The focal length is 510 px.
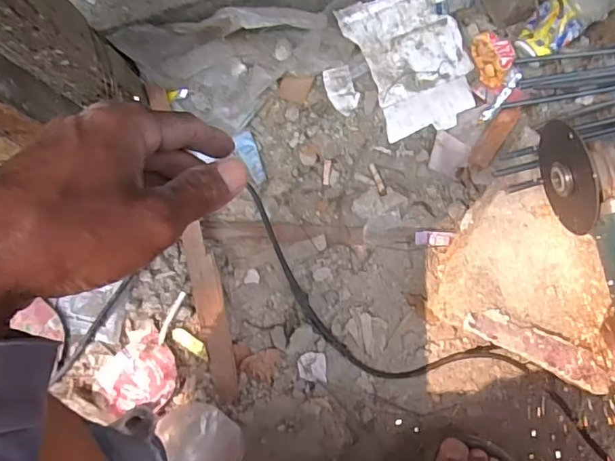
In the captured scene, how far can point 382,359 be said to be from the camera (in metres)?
0.576

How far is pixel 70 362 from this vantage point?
0.592 metres

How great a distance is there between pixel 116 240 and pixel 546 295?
0.405 metres

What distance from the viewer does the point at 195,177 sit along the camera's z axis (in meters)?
0.271

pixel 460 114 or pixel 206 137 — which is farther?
pixel 460 114

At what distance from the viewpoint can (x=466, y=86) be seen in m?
0.603

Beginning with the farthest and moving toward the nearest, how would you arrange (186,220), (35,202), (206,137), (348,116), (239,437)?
(348,116)
(239,437)
(206,137)
(186,220)
(35,202)

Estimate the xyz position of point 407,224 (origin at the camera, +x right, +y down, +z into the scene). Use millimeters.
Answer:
(117, -7, 592)

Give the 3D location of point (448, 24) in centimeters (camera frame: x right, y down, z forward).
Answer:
(16.9, -24.7, 61.0)

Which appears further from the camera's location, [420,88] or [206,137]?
[420,88]

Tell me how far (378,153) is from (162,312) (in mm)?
312

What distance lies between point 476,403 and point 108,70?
0.517 meters

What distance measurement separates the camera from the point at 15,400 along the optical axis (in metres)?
0.219

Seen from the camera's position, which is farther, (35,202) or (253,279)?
(253,279)

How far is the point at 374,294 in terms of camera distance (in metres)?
0.584

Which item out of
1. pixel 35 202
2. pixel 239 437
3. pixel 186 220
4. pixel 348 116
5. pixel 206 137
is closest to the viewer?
pixel 35 202

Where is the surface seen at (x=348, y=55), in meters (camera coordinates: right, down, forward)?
(0.050, -0.211, 0.618)

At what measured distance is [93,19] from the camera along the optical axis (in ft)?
1.762

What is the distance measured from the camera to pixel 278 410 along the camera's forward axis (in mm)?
576

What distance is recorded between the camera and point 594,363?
1.496 ft

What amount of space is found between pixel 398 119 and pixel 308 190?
0.137 metres

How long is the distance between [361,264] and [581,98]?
328 millimetres

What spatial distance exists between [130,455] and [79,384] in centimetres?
28.8
